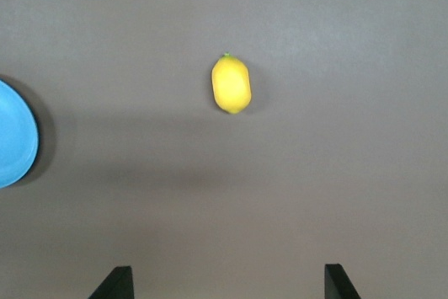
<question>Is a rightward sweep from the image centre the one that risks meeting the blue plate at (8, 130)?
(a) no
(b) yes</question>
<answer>a</answer>
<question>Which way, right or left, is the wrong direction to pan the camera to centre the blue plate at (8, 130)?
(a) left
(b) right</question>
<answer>b</answer>
